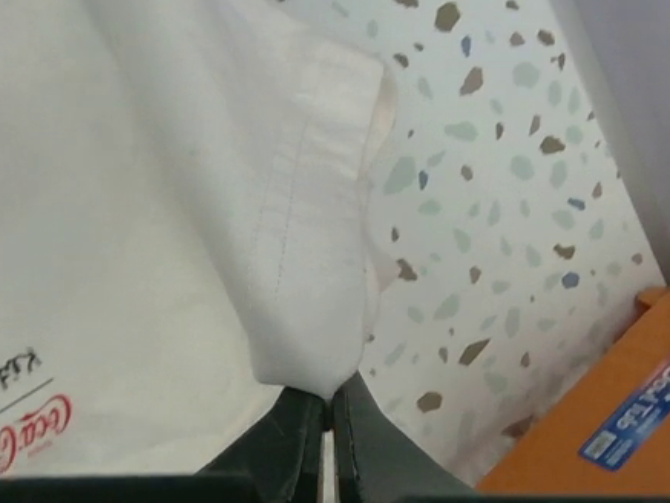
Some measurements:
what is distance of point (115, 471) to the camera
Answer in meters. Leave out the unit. 0.323
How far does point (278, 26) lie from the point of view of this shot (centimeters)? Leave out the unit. 19.8
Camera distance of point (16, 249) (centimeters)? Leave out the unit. 29.4
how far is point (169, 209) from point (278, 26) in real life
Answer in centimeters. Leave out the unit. 14.9
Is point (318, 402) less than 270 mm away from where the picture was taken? Yep.
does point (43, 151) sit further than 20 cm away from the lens Yep.
